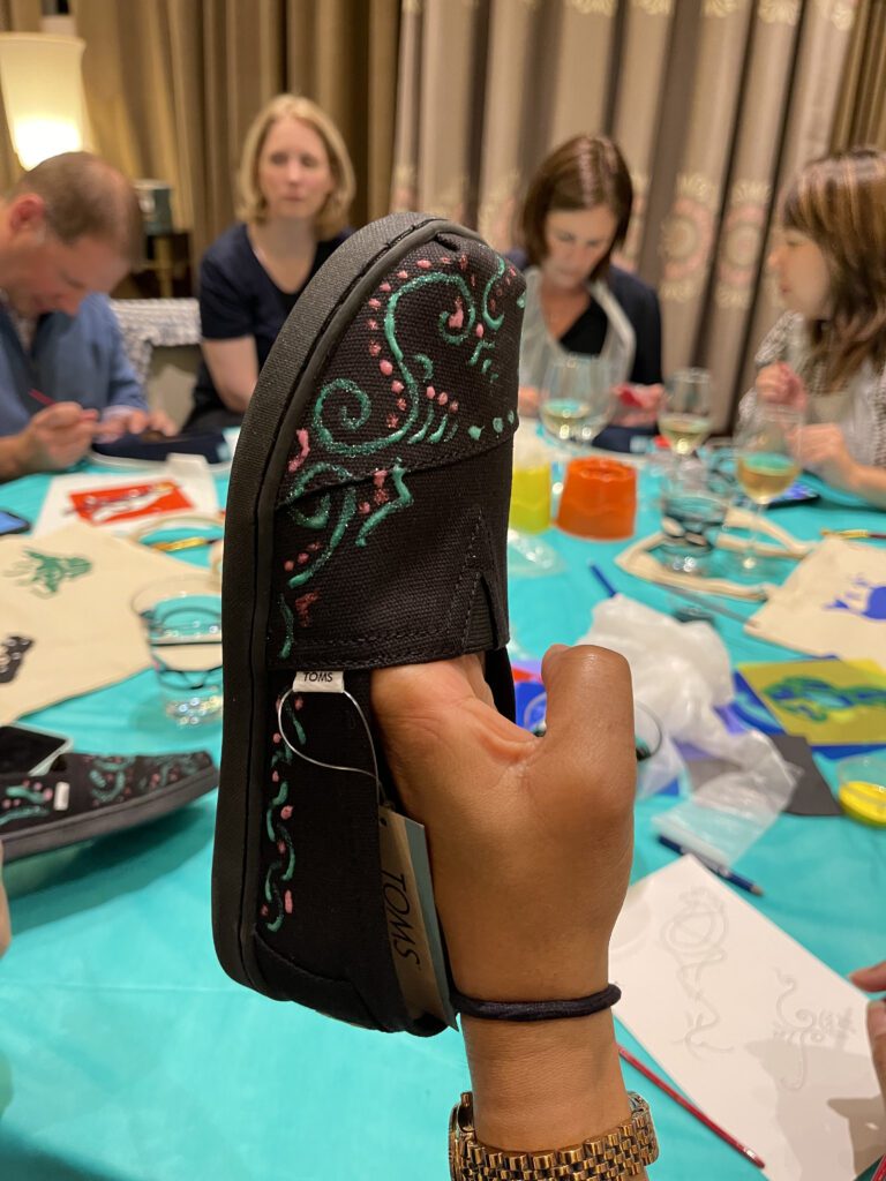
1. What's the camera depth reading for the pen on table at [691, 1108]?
58.5cm, roughly.
